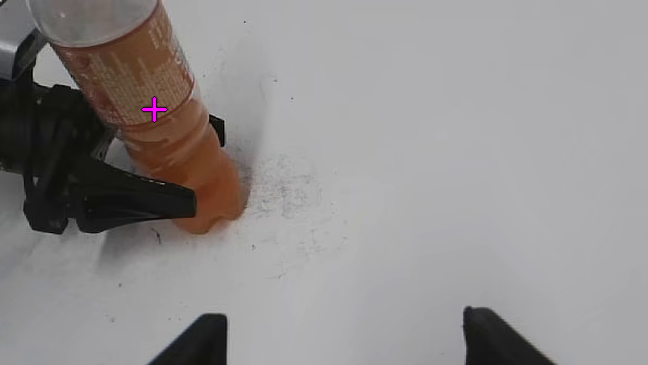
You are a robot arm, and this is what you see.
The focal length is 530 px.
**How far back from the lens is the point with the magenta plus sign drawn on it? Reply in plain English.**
From the lens, the point with the magenta plus sign drawn on it is about 11.5 inches away.

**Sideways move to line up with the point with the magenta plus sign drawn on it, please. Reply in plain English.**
Relative to the jaws, the side-to-side position of the point with the magenta plus sign drawn on it is 3.9 inches to the left.

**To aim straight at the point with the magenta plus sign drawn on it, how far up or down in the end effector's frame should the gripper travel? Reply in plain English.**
To line the gripper up with the point with the magenta plus sign drawn on it in its own frame, it must move 0.7 inches up.

